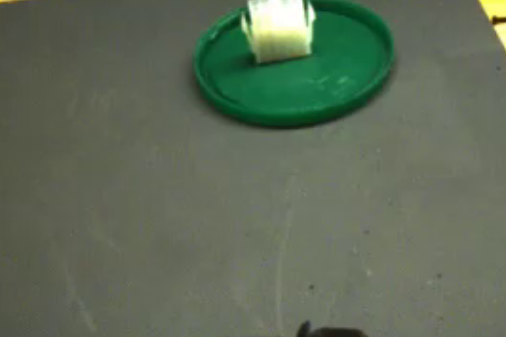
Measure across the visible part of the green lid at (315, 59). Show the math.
Real span ≈ 7.7 cm
Edges: (199, 82), (393, 44)
Span in the image = √((393 − 199)² + (82 − 44)²) = 198 px
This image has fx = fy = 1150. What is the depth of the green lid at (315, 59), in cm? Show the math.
Distance = focal length × real span / span in the image = 1150 × 7.7 / 198 = 44.7 cm
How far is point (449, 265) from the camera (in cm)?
35.7
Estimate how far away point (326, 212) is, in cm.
37.9
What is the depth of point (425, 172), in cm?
39.0
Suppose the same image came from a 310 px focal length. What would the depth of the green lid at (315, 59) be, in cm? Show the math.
Distance = focal length × real span / span in the image = 310 × 7.7 / 198 = 12.1 cm
